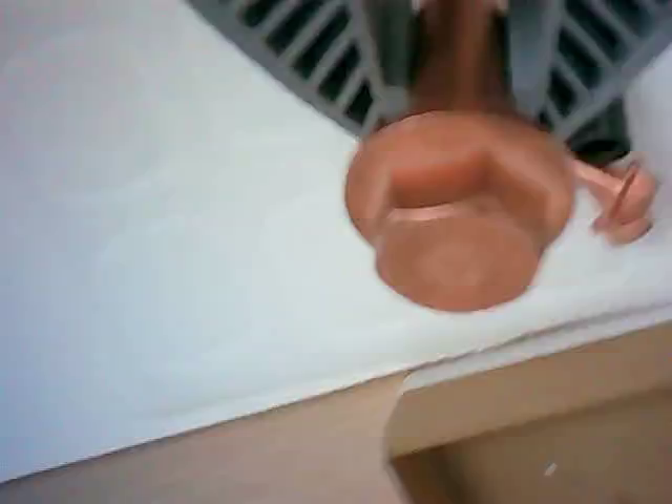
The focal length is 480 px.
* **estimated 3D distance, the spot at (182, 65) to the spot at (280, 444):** 215 mm
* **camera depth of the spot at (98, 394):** 267 mm
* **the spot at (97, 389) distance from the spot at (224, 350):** 73 mm
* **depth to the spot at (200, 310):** 269 mm
